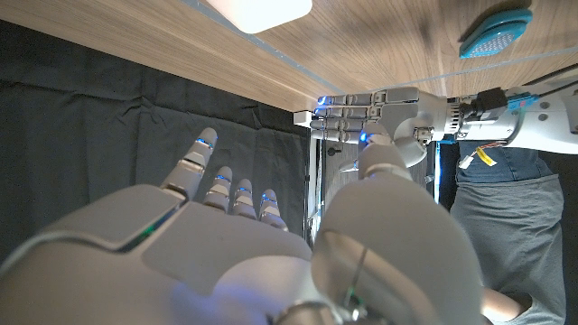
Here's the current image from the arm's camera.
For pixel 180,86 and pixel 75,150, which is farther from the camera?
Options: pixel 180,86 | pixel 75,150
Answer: pixel 180,86
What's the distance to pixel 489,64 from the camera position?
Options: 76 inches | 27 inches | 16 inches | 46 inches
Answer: 16 inches
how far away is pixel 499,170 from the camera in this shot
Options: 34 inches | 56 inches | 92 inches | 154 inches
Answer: 34 inches
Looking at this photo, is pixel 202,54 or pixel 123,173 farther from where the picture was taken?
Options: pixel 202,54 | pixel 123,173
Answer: pixel 123,173
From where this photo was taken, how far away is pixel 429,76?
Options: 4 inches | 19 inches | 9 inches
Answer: 19 inches
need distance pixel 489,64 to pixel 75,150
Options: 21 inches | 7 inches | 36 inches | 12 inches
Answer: 36 inches
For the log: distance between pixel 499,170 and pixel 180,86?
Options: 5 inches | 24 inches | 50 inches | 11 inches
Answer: 50 inches
